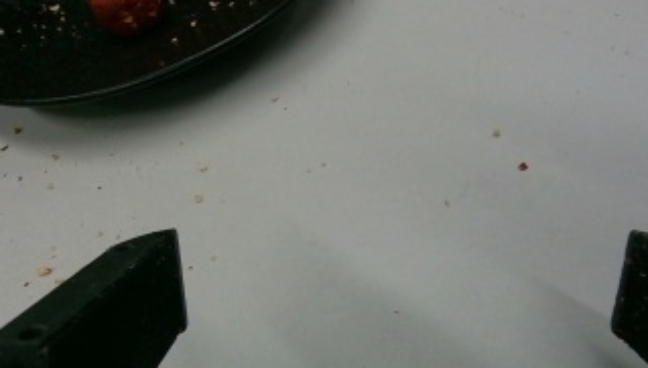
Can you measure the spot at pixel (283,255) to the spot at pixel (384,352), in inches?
1.7 inches
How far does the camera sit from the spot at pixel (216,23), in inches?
7.7 inches
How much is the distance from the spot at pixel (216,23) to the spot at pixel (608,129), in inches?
6.2 inches
